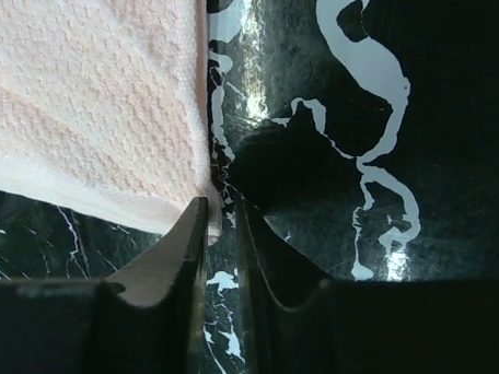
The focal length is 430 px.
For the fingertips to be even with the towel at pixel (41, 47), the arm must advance 1.7 inches.
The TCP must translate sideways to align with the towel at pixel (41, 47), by 2.5 inches to the left.
